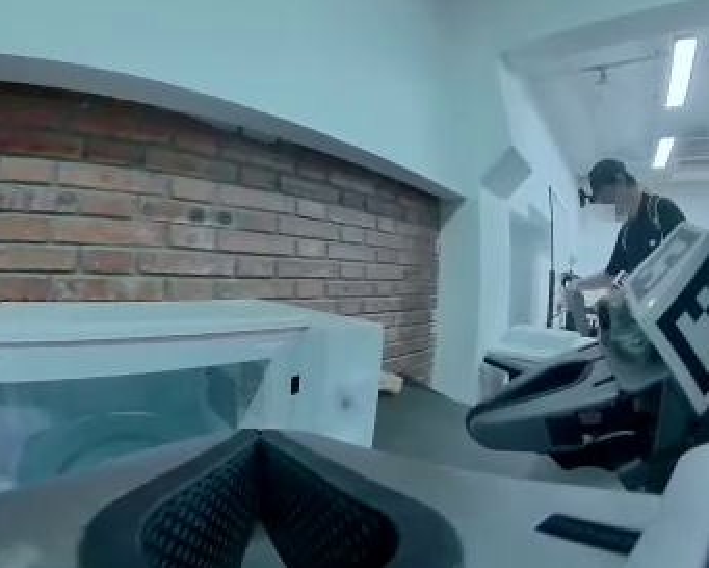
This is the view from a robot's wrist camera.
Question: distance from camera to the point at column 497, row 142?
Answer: Approximately 50.6 inches

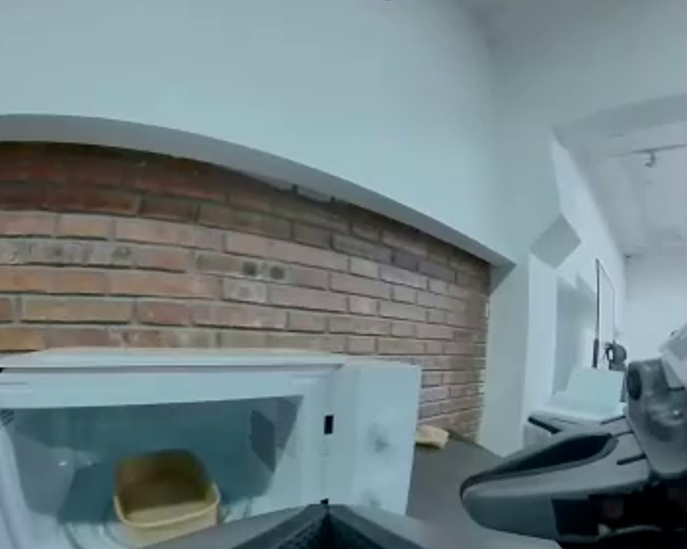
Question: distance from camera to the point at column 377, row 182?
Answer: Approximately 31.6 inches

